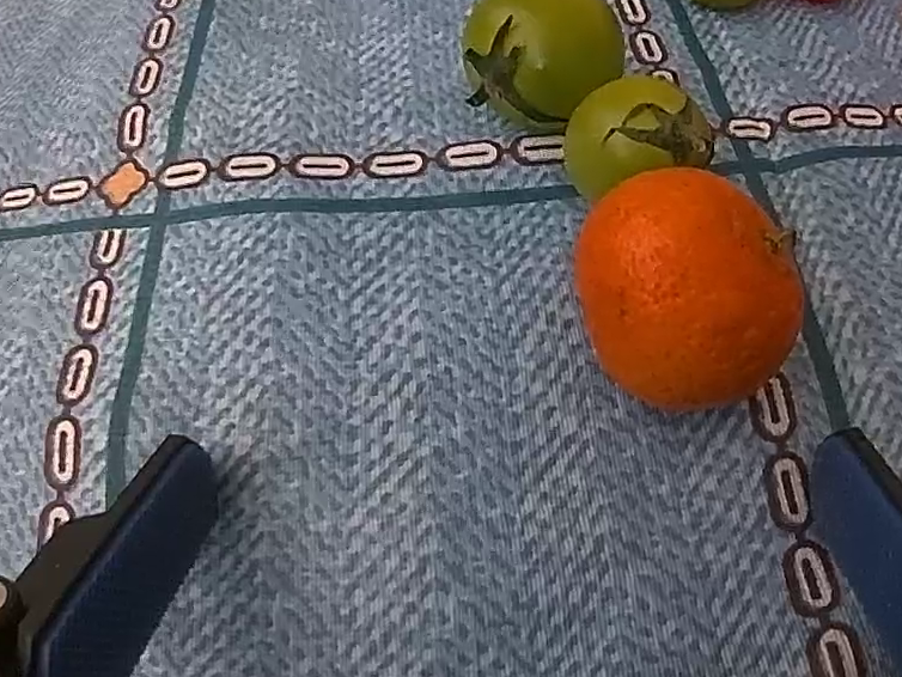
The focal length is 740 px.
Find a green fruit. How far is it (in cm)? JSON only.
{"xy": [542, 41], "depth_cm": 14.1}
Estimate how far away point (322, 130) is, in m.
0.16
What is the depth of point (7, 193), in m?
0.15
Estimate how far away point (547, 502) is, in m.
0.11
